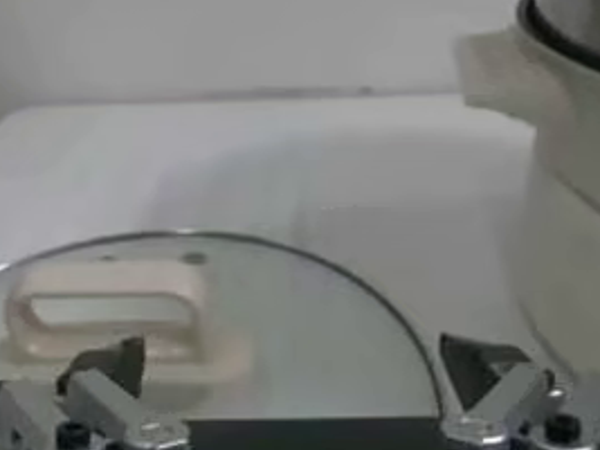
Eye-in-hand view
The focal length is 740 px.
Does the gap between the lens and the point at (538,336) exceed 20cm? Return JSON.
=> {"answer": true}
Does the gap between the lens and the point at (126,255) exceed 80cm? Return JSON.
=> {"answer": false}
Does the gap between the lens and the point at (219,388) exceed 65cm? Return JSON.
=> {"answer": false}
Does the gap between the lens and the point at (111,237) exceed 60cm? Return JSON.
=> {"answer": false}
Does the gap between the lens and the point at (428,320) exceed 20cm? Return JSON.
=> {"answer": true}
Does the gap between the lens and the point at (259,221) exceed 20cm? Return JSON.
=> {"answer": true}
